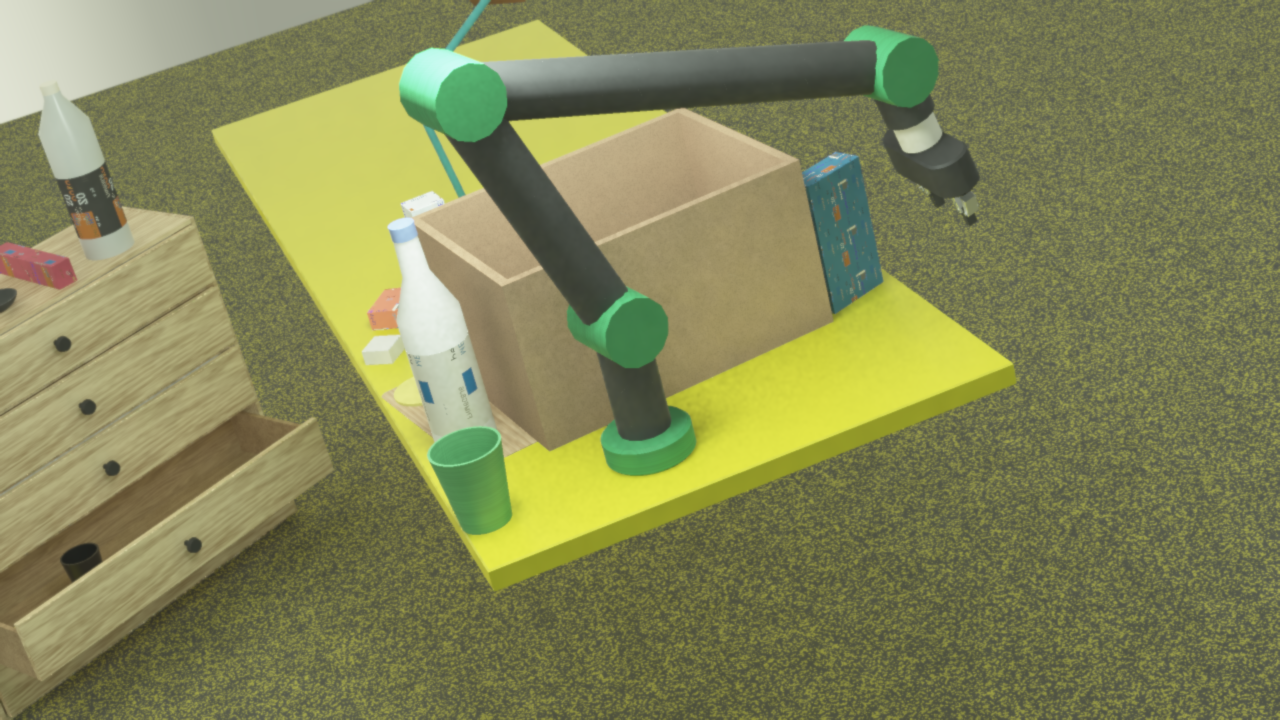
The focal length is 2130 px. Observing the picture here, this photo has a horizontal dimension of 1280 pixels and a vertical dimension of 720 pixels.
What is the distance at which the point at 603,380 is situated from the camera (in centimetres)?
250.4

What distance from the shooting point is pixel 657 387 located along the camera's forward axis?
2.388 meters

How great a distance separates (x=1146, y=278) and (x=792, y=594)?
3.679 feet

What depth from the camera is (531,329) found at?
8.002 feet

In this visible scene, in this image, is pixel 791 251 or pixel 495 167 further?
pixel 791 251

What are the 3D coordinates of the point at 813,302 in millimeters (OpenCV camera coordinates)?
(213, -70, 2607)

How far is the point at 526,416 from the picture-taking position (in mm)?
2529

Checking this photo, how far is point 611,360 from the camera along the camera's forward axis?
2.359m

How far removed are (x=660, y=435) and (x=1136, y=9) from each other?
3.337 meters

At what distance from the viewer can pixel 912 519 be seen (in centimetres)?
350.7

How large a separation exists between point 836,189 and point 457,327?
504mm

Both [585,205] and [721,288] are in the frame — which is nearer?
[721,288]

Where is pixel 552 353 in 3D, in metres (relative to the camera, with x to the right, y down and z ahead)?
(-0.101, -0.008, 2.462)

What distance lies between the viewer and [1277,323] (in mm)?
3800

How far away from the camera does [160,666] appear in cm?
364.4

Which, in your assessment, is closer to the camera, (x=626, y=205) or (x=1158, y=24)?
(x=626, y=205)

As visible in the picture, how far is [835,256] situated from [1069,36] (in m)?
2.872
